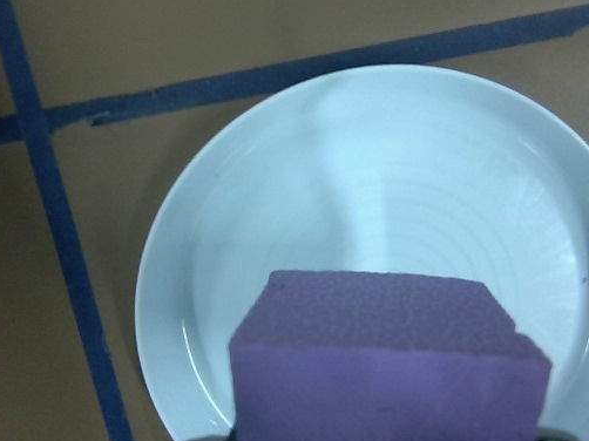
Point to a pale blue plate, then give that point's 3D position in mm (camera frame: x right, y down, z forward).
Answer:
[397, 181], at (39, -15, 205)

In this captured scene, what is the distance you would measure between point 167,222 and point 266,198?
0.038m

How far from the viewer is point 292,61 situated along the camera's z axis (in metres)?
0.199

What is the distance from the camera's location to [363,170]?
0.205 meters

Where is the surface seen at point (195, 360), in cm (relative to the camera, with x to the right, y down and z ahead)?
(-4.0, 5.7, 22.4)

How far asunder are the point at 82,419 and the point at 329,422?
16.2 centimetres

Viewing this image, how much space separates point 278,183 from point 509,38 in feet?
0.333

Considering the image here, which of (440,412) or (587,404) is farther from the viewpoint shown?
(587,404)

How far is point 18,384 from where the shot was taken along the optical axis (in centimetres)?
23.1

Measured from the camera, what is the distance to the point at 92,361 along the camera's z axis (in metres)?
0.230

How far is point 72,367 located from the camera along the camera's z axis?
22.9 cm

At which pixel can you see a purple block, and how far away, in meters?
[385, 357], 0.102 meters

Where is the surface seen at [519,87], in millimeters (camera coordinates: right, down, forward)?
(84, -50, 197)

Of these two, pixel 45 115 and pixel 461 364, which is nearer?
pixel 461 364

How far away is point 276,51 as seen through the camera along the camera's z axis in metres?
0.198

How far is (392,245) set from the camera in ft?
0.689

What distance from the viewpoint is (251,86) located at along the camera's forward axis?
20.1 cm

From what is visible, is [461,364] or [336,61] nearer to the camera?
[461,364]

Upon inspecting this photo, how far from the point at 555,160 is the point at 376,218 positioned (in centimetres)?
7.0
